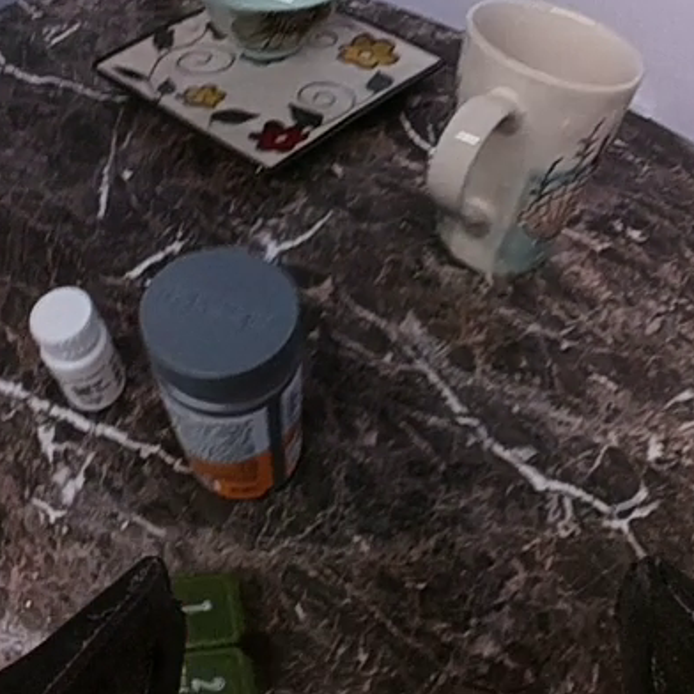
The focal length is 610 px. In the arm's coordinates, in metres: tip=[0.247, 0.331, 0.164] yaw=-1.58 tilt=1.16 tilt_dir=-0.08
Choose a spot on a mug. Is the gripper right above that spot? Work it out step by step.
Mug: pixel (547, 78)
Where the gripper would land: (344, 669)
Gap right in the image ~ 0.066 m
Gap up in the image ~ 0.207 m
Image right, in the arm's axes = (cos(yaw), sin(yaw)) = (cos(-1.58), sin(-1.58)) = (-0.009, -1.000)
Image up, in the arm's axes = (-sin(yaw), cos(yaw)) = (1.000, -0.009)
Move = gap right * image right + gap up * image up = 0.066 * (-0.009, -1.000) + 0.207 * (1.000, -0.009) = (0.206, -0.068) m
Goal = tip + move = (0.247, 0.331) + (0.206, -0.068) = (0.453, 0.263) m
Distance to move = sqrt(0.206**2 + (-0.068)**2) = 0.217 m
Lined up (within 0.02 m)? 0.217 >= 0.02, so no
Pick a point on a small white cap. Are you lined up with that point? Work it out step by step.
Small white cap: pixel (68, 326)
Where the gripper would land: (344, 669)
Gap right in the image ~ -0.124 m
Gap up in the image ~ 0.114 m
Image right, in the arm's axes = (cos(yaw), sin(yaw)) = (cos(-1.58), sin(-1.58)) = (-0.009, -1.000)
Image up, in the arm's axes = (-sin(yaw), cos(yaw)) = (1.000, -0.009)
Move = gap right * image right + gap up * image up = -0.124 * (-0.009, -1.000) + 0.114 * (1.000, -0.009) = (0.115, 0.123) m
Goal = tip + move = (0.247, 0.331) + (0.115, 0.123) = (0.362, 0.454) m
Distance to move = sqrt(0.115**2 + 0.123**2) = 0.168 m
Lined up (within 0.02 m)? 0.168 >= 0.02, so no
